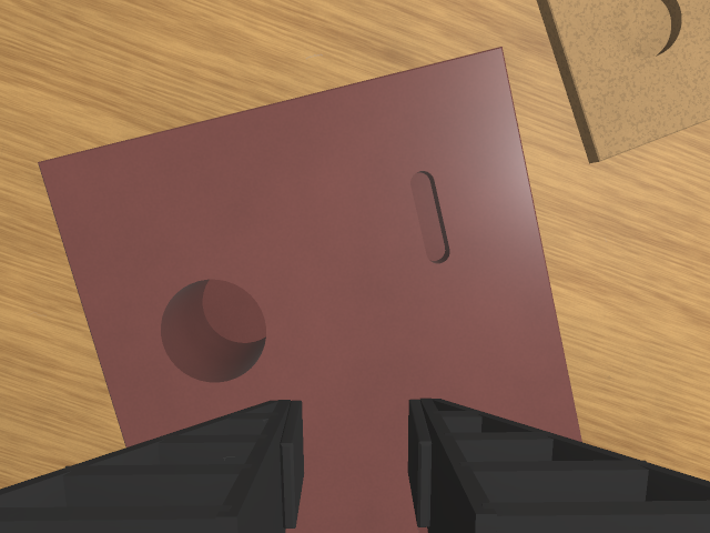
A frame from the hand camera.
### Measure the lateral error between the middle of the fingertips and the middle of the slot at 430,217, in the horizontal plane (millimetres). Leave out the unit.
49

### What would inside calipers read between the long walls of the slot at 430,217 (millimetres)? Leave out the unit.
7

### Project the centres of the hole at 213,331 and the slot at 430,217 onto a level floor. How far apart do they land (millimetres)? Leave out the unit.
70

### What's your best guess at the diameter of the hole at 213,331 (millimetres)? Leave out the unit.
30

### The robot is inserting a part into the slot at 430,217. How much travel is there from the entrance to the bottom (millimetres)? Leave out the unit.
7

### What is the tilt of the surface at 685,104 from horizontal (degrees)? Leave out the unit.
0

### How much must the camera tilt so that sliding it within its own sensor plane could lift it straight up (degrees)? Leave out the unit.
83

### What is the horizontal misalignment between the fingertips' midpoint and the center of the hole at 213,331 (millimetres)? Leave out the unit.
41

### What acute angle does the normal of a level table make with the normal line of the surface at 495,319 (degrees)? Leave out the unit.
0

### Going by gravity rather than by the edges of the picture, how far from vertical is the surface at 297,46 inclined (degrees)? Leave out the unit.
90

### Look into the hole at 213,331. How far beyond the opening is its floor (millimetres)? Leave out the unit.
45

